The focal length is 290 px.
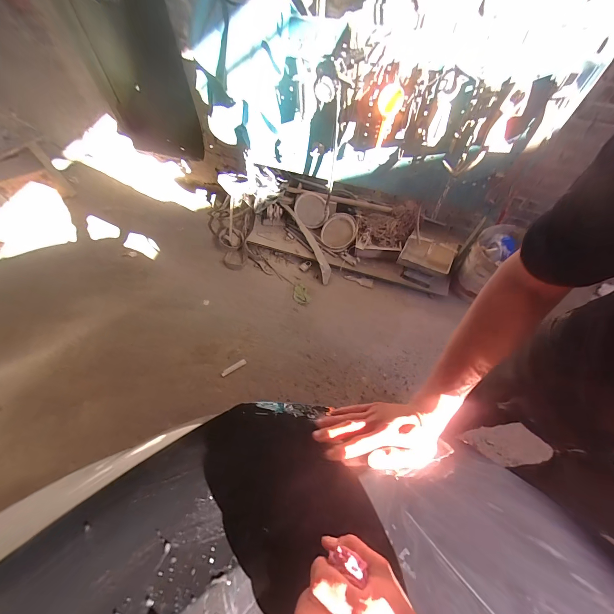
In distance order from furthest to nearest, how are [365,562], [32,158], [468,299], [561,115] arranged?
[32,158]
[468,299]
[561,115]
[365,562]

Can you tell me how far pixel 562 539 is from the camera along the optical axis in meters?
0.38

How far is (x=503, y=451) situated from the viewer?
4.171 ft

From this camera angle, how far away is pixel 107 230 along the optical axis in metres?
1.94

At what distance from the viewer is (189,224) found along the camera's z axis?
196.2cm

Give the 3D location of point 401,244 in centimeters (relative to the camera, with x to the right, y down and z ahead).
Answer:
(55.9, -37.0, 170.4)

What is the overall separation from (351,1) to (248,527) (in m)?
1.70

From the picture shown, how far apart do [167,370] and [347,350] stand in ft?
3.04

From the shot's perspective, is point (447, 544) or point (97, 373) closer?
point (447, 544)

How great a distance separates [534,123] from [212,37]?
1146 millimetres

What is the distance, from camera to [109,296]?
65.78 inches

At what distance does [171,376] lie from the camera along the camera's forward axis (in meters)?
1.44

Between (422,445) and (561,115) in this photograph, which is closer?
(422,445)

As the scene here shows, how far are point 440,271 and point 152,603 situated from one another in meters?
1.63

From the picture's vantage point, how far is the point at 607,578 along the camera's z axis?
0.35 meters

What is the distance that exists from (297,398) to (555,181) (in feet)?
5.78

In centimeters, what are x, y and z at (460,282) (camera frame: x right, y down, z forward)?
(84.8, -13.5, 158.6)

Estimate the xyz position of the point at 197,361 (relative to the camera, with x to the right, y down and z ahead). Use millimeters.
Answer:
(-561, 280, 1478)

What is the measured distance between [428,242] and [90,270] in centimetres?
201.1

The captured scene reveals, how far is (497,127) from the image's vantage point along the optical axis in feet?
3.09

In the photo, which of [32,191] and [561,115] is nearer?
[561,115]

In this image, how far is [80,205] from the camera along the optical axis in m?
2.04

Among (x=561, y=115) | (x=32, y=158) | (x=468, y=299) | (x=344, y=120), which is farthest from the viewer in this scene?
(x=32, y=158)
